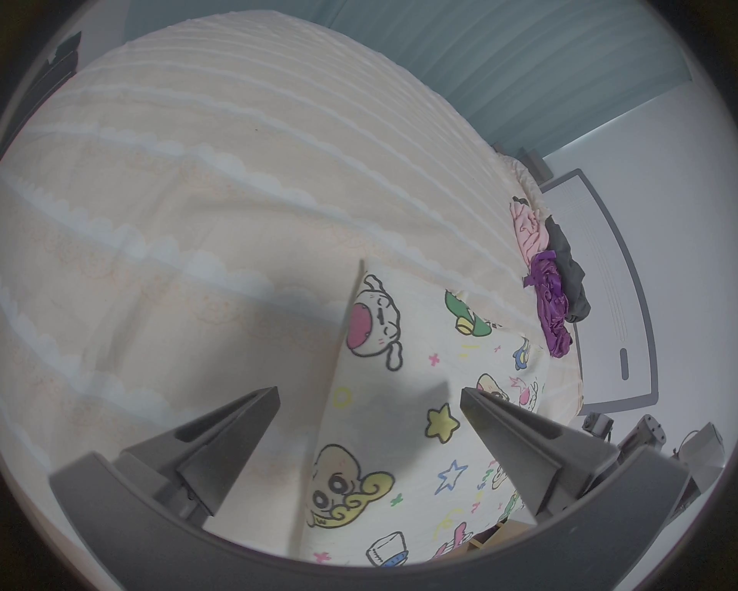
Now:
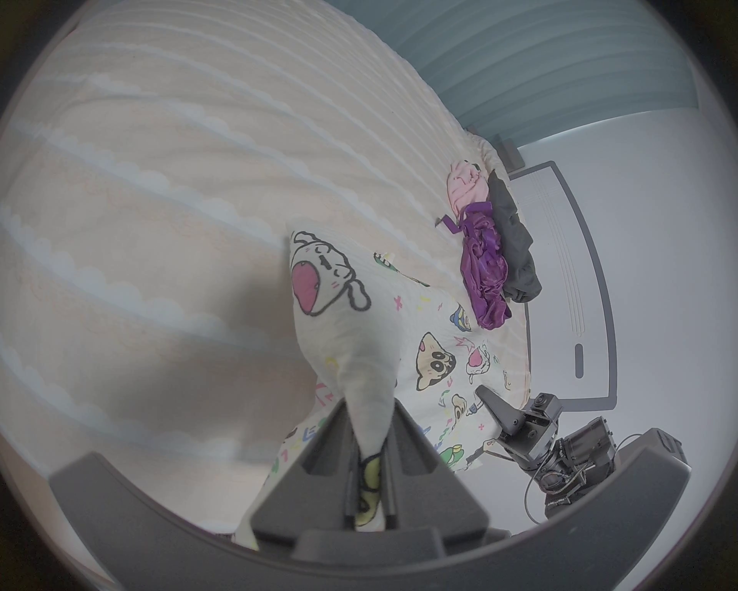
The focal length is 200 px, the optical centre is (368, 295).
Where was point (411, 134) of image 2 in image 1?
[488, 196]
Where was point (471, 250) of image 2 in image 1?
[544, 296]
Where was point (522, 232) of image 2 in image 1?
[577, 270]
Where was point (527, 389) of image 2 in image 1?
[580, 396]
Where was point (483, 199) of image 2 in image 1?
[546, 245]
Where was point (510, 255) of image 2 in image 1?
[569, 292]
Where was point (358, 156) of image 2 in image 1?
[484, 250]
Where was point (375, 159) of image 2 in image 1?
[489, 245]
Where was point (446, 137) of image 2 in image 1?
[497, 177]
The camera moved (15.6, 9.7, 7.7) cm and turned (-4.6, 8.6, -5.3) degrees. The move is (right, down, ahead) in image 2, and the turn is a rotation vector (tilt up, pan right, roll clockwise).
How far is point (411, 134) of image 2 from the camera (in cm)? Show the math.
Match in image 1: (488, 196)
Lens distortion: too large to triangulate
Depth ≈ 34.8 cm
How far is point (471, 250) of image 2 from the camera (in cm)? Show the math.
Match in image 1: (544, 296)
Lens distortion: too large to triangulate
Depth ≈ 36.9 cm
